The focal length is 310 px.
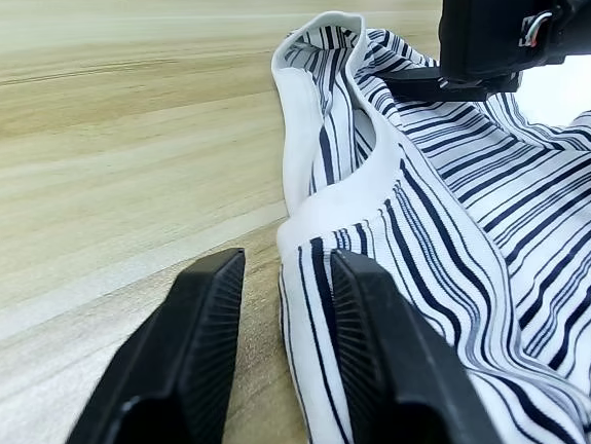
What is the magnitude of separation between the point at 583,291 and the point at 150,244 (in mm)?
190

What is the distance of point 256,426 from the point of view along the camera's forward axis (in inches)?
3.36

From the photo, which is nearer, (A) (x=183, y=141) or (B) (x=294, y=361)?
(B) (x=294, y=361)

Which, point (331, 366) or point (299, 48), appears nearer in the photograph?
point (331, 366)

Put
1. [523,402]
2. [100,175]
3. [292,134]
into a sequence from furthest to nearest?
[292,134] → [100,175] → [523,402]

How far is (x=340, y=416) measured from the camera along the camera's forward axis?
0.079 m

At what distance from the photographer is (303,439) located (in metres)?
0.086

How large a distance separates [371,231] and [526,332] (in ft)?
0.239

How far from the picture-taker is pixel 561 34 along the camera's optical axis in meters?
0.129

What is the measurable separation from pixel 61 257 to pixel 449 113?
0.753ft

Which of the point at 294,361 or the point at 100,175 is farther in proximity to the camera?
the point at 100,175

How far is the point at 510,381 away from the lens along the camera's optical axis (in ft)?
0.302

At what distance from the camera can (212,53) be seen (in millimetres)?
201

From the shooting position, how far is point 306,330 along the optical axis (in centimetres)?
9.5

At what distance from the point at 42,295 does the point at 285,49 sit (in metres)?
0.186

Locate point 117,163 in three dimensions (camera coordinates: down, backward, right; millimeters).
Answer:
(-24, -131, -73)

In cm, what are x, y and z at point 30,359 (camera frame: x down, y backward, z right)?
(3.7, -8.1, -7.1)

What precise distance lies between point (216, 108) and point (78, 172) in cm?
7.5

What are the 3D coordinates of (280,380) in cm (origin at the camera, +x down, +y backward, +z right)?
(4.9, -9.4, -0.5)

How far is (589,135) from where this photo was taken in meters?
0.201

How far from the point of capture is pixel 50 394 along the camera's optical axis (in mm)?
78

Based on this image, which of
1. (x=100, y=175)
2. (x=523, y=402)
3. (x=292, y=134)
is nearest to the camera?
(x=523, y=402)

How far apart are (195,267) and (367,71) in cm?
19.7
